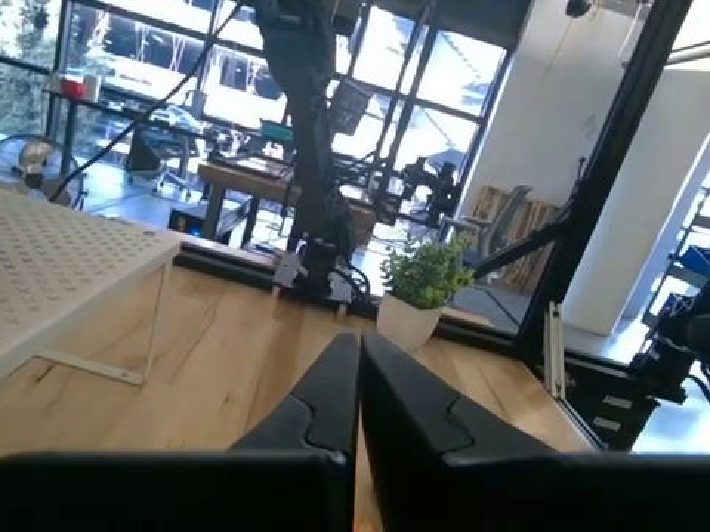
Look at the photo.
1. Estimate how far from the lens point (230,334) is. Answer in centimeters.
About 57.0 cm.
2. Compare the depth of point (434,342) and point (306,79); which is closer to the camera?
Point (306,79), I think.
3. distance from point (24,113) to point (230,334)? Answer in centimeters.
Close to 427.9 cm.
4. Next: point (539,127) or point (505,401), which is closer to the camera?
Point (505,401), by the look of it.
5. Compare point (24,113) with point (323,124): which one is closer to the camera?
Pretty sure it's point (323,124).
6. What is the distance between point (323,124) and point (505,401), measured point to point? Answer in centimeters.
Close to 42.7 cm.
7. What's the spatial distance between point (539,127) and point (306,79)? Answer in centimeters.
402.8 cm or so.
